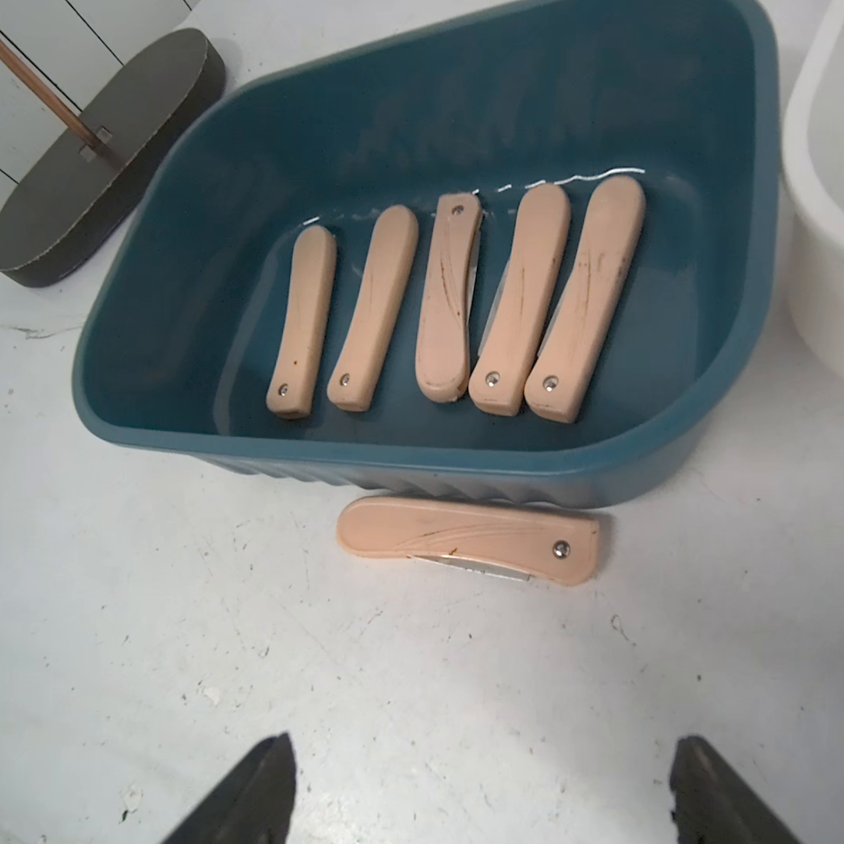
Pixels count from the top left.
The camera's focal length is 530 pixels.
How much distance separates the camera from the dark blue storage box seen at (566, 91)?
~20.2 centimeters.

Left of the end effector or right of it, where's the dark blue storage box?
Right.

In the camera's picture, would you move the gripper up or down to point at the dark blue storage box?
Up.

